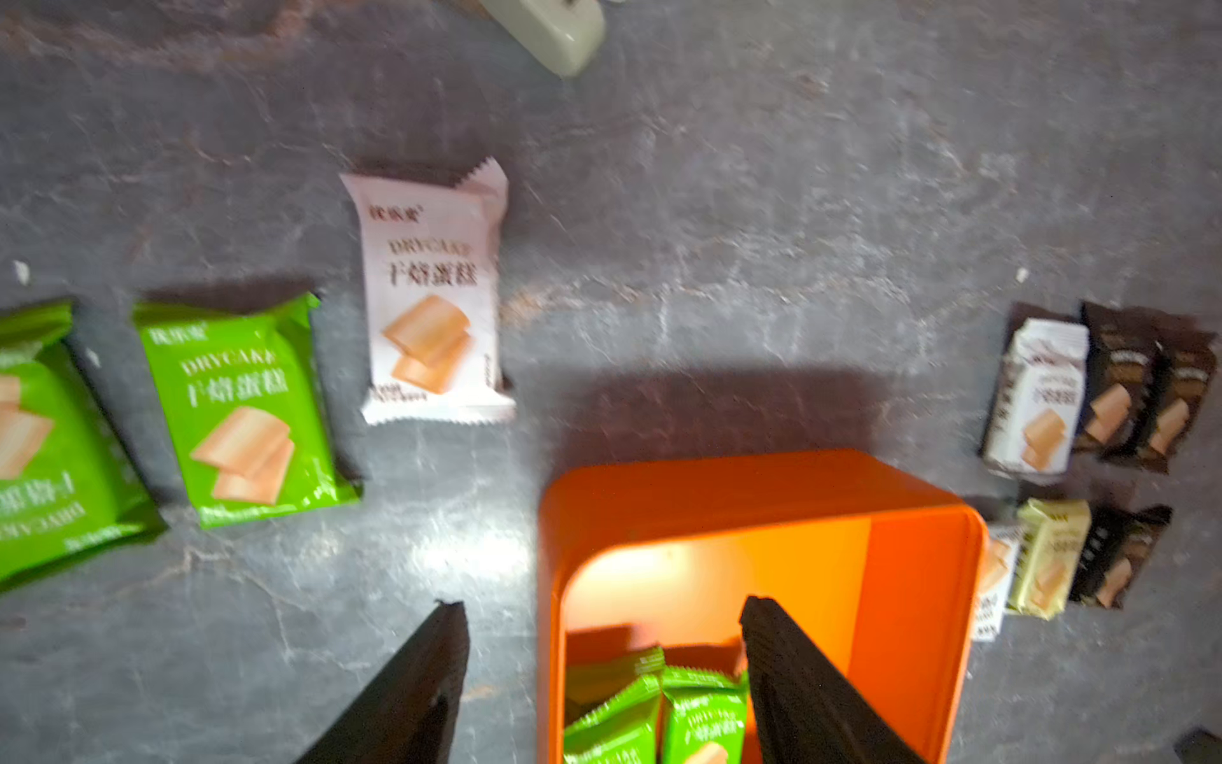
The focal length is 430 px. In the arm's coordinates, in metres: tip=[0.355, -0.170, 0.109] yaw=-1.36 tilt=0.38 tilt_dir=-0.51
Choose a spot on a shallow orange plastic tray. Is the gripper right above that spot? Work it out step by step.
Shallow orange plastic tray: pixel (668, 521)
Where the gripper would land: (549, 457)
Error right in the picture ≈ 0.036 m
Error up in the picture ≈ -0.008 m
Picture right, in the arm's axes = (cos(yaw), sin(yaw)) = (cos(-1.36), sin(-1.36)) = (0.209, -0.978)
Picture up, in the arm's axes = (-sin(yaw), cos(yaw)) = (0.978, 0.209)
Move = error right · picture right + error up · picture up = 0.036 · (0.209, -0.978) + (-0.008) · (0.978, 0.209) = (0.000, -0.037) m
New position = tip + move = (0.355, -0.170) + (0.000, -0.037) = (0.355, -0.207) m
Length of the move = √(0.000² + (-0.037)²) = 0.037 m
Lined up (within 0.02 m)? 0.037 ≥ 0.02, so no
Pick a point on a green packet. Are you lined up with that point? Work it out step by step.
Green packet: pixel (231, 367)
Where the gripper would land: (549, 457)
Error right in the picture ≈ -0.107 m
Error up in the picture ≈ 0.045 m
Picture right, in the arm's axes = (cos(yaw), sin(yaw)) = (cos(-1.36), sin(-1.36)) = (0.209, -0.978)
Picture up, in the arm's axes = (-sin(yaw), cos(yaw)) = (0.978, 0.209)
Move = error right · picture right + error up · picture up = -0.107 · (0.209, -0.978) + 0.045 · (0.978, 0.209) = (0.022, 0.114) m
New position = tip + move = (0.355, -0.170) + (0.022, 0.114) = (0.377, -0.056) m
Length of the move = √(0.022² + 0.114²) = 0.116 m
Lined up (within 0.02 m)? 0.116 ≥ 0.02, so no
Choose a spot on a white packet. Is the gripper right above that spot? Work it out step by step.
White packet: pixel (430, 229)
Where the gripper would land: (549, 457)
Error right in the picture ≈ -0.040 m
Error up in the picture ≈ 0.088 m
Picture right, in the arm's axes = (cos(yaw), sin(yaw)) = (cos(-1.36), sin(-1.36)) = (0.209, -0.978)
Picture up, in the arm's axes = (-sin(yaw), cos(yaw)) = (0.978, 0.209)
Move = error right · picture right + error up · picture up = -0.040 · (0.209, -0.978) + 0.088 · (0.978, 0.209) = (0.078, 0.058) m
New position = tip + move = (0.355, -0.170) + (0.078, 0.058) = (0.433, -0.112) m
Length of the move = √(0.078² + 0.058²) = 0.097 m
Lined up (within 0.02 m)? 0.097 ≥ 0.02, so no
